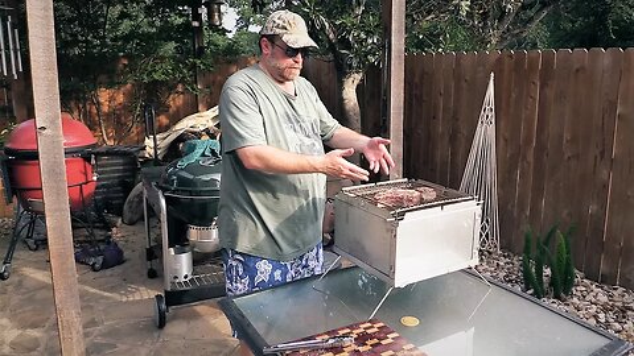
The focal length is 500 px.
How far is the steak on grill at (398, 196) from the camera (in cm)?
149.7
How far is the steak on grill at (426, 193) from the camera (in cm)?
155.3
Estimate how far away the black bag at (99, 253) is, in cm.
393.8
